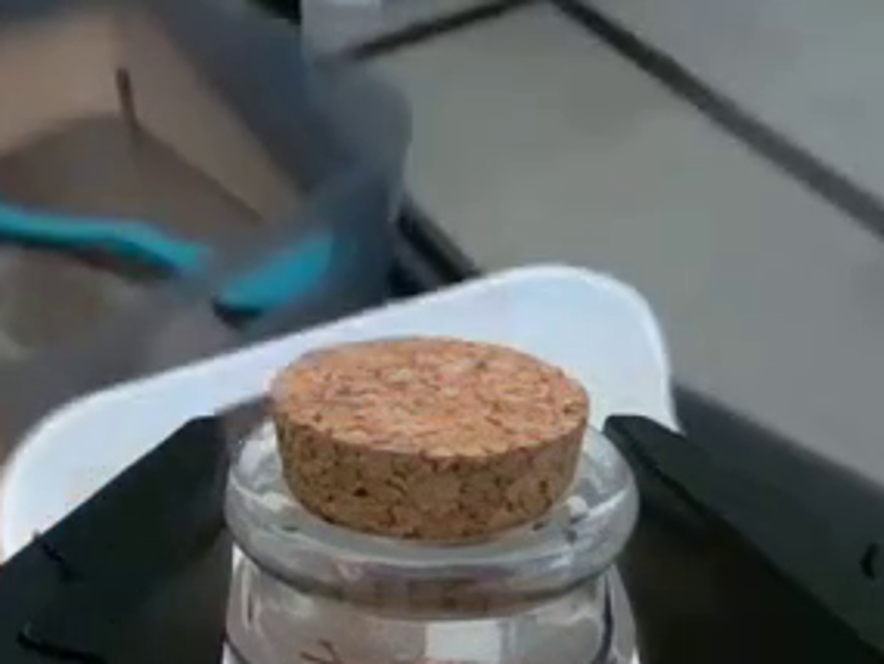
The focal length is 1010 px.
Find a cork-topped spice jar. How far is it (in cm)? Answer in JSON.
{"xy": [426, 494], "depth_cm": 8.1}
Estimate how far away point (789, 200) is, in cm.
162.5
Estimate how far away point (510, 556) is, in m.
0.081
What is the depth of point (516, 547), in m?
0.081
